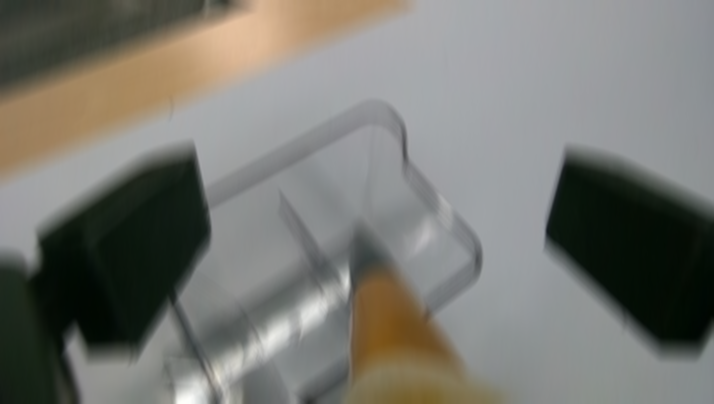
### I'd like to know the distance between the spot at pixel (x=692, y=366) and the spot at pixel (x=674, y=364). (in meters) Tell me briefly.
Roughly 0.009 m.

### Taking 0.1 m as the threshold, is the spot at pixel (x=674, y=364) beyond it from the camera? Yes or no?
yes

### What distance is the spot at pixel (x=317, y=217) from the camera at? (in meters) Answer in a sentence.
It's about 0.165 m away.

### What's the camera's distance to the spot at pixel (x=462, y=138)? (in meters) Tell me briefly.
Depth: 0.244 m.

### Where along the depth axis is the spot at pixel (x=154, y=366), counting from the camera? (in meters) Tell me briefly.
0.175 m, roughly.

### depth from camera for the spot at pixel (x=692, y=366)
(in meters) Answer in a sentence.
It's about 0.184 m away.

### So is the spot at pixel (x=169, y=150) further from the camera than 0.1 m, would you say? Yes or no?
yes

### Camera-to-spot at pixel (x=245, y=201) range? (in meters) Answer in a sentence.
Its depth is about 0.121 m.

